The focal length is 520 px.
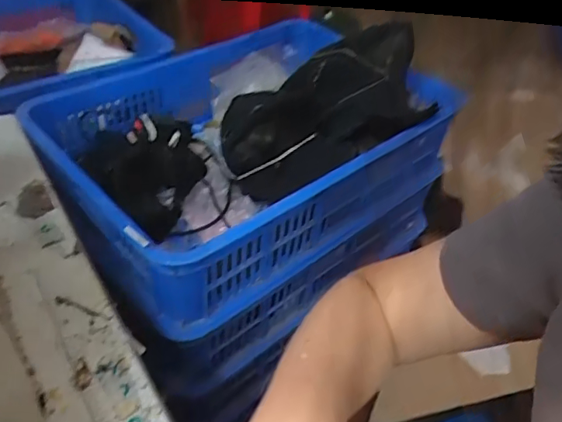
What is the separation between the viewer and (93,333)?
492 mm

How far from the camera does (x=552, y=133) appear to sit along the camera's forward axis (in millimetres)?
1843

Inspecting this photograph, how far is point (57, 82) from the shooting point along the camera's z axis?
703 millimetres

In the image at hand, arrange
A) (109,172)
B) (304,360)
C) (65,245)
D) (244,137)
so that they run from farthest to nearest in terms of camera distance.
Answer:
(109,172) > (244,137) > (65,245) > (304,360)

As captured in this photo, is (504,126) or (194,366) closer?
(194,366)

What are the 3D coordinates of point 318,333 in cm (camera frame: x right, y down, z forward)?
(2.4, 7.7, 32.5)

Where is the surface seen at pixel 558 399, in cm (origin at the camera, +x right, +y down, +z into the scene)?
(14.7, 10.0, 27.4)

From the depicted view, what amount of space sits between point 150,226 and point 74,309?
0.275 meters

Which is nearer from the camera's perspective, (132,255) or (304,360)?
(304,360)

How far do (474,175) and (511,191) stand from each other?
9.90 inches

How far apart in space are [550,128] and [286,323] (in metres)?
1.454

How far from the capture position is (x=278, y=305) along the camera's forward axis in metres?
0.763

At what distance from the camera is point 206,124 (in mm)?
865

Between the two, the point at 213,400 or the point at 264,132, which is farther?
the point at 213,400

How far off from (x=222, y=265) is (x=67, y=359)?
208 millimetres

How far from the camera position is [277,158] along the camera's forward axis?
0.718 m

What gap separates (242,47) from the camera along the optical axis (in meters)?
0.831

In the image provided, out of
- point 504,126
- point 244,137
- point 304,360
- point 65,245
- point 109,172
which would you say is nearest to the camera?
point 304,360

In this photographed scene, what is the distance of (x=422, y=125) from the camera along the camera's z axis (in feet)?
2.383

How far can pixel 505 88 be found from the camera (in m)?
1.612

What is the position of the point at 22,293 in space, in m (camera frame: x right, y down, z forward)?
(-0.258, 0.083, 0.517)

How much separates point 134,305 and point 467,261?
49.5 cm

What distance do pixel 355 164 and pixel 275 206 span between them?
0.134m
